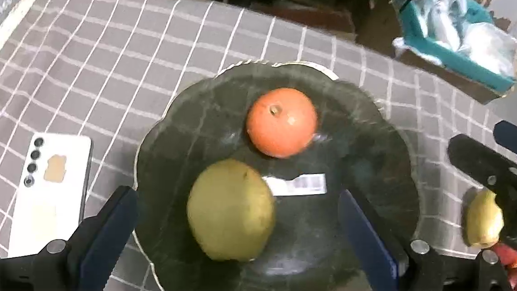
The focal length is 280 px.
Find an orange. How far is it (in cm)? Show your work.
Pixel: (283, 119)
Edge pixels: (250, 138), (314, 107)
Span in the image = sqrt((314 - 250)^2 + (138 - 107)^2) = 71 px
Real span: about 6.4 cm
Distance from the camera = focal length * real span / span in the image = 280 * 6.4 / 71 = 25.2 cm
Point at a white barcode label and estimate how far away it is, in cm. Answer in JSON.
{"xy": [305, 183], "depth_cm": 25.6}
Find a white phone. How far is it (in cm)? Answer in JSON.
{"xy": [53, 181], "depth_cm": 21.9}
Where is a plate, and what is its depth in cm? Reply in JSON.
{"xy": [305, 288], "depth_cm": 20.7}
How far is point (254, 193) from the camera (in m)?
0.193
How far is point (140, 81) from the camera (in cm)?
29.6
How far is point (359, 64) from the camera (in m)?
0.315
